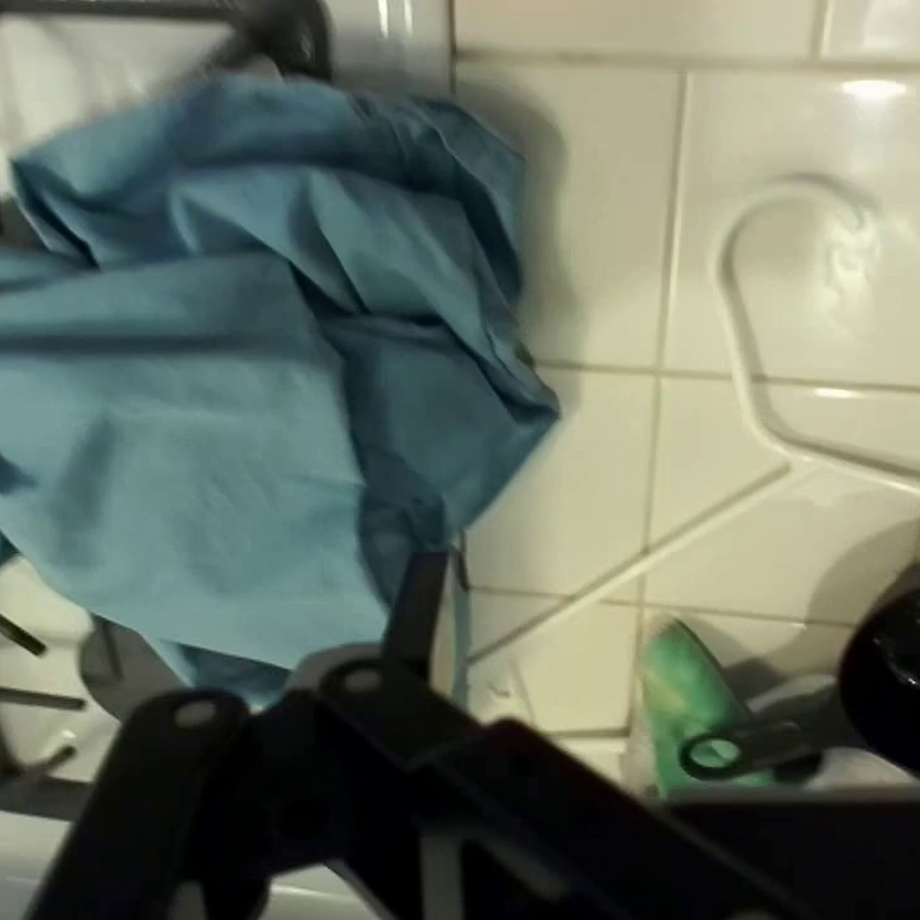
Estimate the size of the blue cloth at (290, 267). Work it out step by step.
Real size ~ 22.4 cm
Edge pixels: (38, 573), (429, 100)
Size in the image = sqrt((429 - 38)**2 + (573 - 100)**2) = 614 px
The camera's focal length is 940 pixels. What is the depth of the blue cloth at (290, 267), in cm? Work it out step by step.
Distance from the camera = focal length * real size / size in the image = 940 * 22.4 / 614 = 34.3 cm
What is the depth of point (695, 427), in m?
0.38
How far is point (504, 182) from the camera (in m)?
0.33
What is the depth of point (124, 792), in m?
0.09
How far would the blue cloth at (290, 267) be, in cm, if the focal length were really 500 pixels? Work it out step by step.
Distance from the camera = focal length * real size / size in the image = 500 * 22.4 / 614 = 18.2 cm
